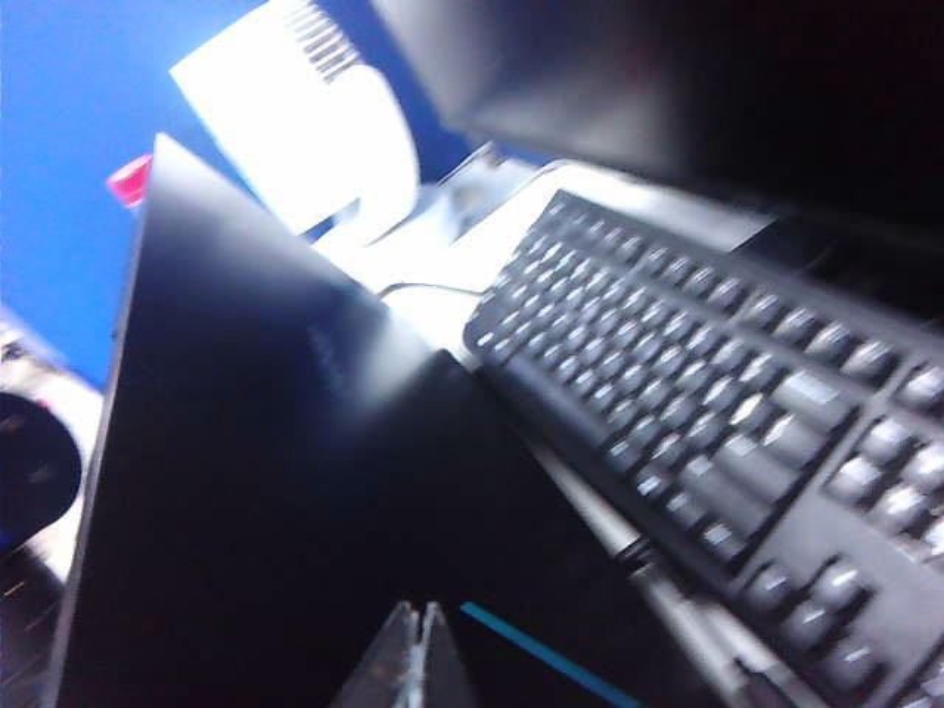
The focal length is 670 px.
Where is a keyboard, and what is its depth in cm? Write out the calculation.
Position in the image: (752, 412)
Edges: (660, 549), (876, 307)
Apparent size = √((876 - 660)² + (549 - 307)²) = 324 px
Actual size ≈ 14.5 cm
Distance from the camera = focal length · actual size / apparent size = 670 · 14.5 / 324 = 30.0 cm
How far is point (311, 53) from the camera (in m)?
0.59
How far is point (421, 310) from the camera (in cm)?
59.4
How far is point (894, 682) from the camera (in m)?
0.23
